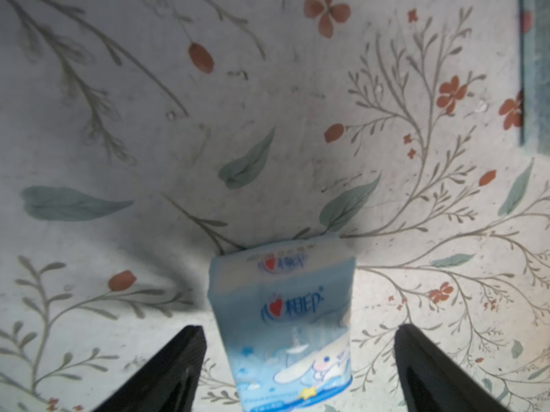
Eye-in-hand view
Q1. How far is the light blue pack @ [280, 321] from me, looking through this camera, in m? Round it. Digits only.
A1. 0.08

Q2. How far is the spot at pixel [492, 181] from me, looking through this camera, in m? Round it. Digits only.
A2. 0.10

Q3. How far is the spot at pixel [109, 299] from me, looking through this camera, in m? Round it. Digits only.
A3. 0.10

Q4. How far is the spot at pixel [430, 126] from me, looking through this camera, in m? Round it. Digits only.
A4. 0.09

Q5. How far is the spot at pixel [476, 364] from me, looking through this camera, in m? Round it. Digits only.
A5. 0.16

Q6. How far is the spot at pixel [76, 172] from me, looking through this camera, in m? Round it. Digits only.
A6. 0.08

